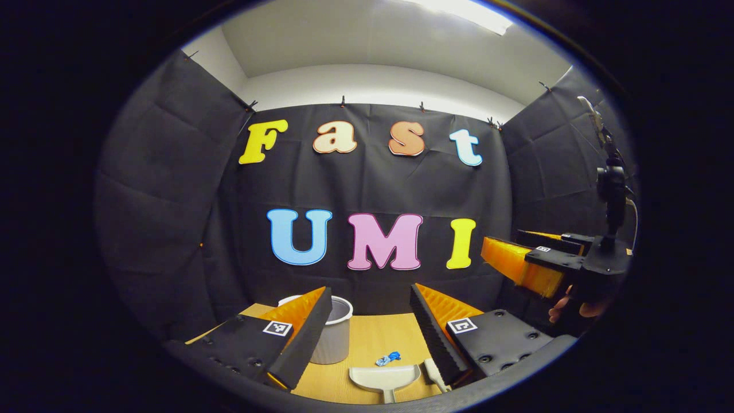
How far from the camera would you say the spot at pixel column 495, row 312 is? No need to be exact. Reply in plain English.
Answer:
The estimated depth of the spot at pixel column 495, row 312 from the camera is 7 cm.
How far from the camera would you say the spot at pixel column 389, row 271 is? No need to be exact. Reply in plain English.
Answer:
The estimated depth of the spot at pixel column 389, row 271 from the camera is 83 cm.
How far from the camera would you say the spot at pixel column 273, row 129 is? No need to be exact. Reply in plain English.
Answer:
The estimated depth of the spot at pixel column 273, row 129 from the camera is 89 cm.
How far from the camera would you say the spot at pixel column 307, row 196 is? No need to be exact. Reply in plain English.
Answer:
The estimated depth of the spot at pixel column 307, row 196 from the camera is 85 cm.
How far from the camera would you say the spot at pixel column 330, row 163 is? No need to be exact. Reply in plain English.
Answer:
The estimated depth of the spot at pixel column 330, row 163 from the camera is 88 cm.
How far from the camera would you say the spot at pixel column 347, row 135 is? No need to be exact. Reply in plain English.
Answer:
The estimated depth of the spot at pixel column 347, row 135 from the camera is 92 cm.
